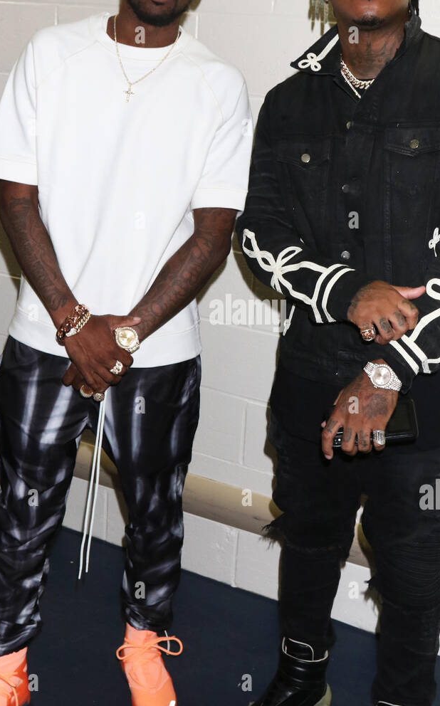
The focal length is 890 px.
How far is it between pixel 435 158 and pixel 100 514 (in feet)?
6.20

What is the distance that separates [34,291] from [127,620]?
0.92 m

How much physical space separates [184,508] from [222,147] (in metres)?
1.36

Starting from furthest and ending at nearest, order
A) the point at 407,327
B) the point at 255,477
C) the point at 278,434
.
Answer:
the point at 255,477, the point at 278,434, the point at 407,327

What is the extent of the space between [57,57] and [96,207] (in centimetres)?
35

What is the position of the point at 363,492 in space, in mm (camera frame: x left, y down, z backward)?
(-334, 324, -2075)

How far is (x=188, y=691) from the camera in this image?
8.04 feet

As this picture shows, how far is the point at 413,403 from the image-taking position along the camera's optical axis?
6.20ft

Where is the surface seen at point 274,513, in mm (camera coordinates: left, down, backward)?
(-173, 510, -2836)

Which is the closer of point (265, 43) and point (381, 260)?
point (381, 260)

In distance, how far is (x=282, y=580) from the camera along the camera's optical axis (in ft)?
7.42

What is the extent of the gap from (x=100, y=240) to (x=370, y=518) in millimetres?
891

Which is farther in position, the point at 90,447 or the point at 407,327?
the point at 90,447

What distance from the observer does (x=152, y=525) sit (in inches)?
88.7

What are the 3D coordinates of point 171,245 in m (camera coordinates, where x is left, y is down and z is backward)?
(0.12, -0.25, -2.11)

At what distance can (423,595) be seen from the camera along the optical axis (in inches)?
78.7

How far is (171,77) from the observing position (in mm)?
2055

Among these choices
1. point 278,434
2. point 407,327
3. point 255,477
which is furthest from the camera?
point 255,477

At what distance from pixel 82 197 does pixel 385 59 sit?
0.74 meters

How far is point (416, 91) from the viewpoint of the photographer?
1893 millimetres

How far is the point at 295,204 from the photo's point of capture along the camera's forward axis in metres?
2.05

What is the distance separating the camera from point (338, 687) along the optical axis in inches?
98.4
